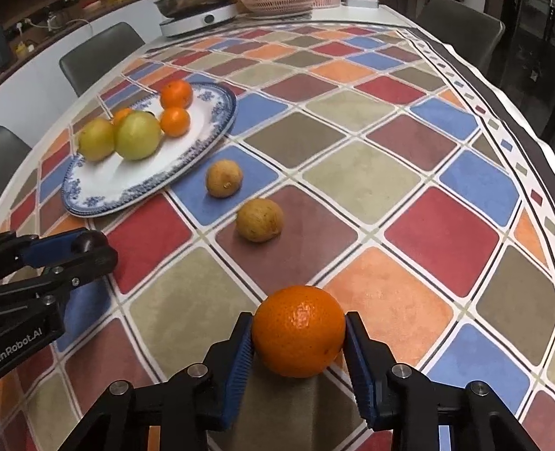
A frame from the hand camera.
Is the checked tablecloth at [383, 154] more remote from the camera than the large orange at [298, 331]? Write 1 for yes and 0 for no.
1
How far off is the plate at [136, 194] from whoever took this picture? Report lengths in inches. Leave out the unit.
7.8
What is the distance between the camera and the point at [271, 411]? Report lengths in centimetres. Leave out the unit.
11.1
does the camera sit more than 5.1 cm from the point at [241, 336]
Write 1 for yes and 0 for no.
1
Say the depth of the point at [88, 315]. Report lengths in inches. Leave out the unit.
6.1
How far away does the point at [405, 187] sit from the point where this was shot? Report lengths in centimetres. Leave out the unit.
18.4
